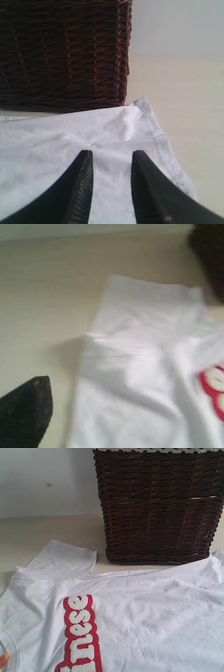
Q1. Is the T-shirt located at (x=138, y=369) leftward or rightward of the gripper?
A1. Relative to the end effector, the T-shirt located at (x=138, y=369) falls on the left.

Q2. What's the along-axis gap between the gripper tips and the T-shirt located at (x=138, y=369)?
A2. Projected onto the approach axis, the distance from the fingertips to the T-shirt located at (x=138, y=369) comes to 19.4 centimeters.

